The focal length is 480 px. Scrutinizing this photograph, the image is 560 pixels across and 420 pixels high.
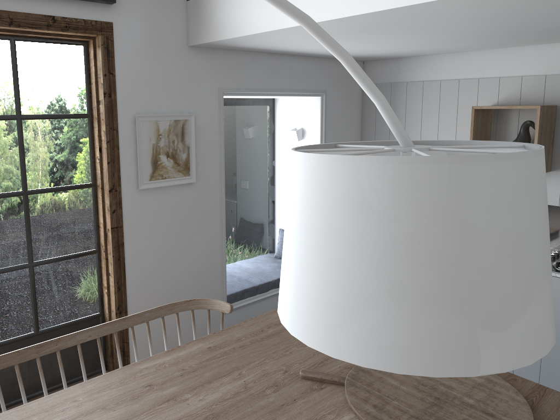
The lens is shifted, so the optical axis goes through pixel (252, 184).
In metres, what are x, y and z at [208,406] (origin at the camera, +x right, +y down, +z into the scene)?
(-0.15, 0.75, 1.63)

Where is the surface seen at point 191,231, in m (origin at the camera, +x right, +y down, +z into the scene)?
(-0.43, 0.33, 3.40)

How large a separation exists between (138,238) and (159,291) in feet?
1.39

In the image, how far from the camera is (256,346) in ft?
6.67

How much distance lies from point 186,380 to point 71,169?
1.66m

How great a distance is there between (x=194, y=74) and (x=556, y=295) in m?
2.65

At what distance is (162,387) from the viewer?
1.75m

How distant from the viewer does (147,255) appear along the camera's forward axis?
320cm

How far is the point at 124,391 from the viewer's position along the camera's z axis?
68.0 inches

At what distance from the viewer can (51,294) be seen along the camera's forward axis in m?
2.96

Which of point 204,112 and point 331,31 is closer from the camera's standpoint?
point 331,31

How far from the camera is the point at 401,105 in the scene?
4174 millimetres

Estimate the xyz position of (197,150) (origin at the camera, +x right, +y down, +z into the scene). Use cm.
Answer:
(-38, -23, 336)

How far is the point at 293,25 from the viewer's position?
247 centimetres

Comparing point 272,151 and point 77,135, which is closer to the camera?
point 77,135

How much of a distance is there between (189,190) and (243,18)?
3.99 feet

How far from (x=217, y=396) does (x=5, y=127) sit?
1.91m

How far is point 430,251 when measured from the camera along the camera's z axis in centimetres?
63

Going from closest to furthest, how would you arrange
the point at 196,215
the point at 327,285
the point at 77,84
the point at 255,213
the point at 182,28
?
the point at 327,285
the point at 77,84
the point at 182,28
the point at 196,215
the point at 255,213

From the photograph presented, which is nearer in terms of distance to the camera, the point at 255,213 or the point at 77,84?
the point at 77,84

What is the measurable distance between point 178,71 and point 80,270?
1425 mm

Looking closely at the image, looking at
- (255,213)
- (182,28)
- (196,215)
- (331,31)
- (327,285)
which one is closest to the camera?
(327,285)

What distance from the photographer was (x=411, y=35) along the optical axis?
2817 millimetres
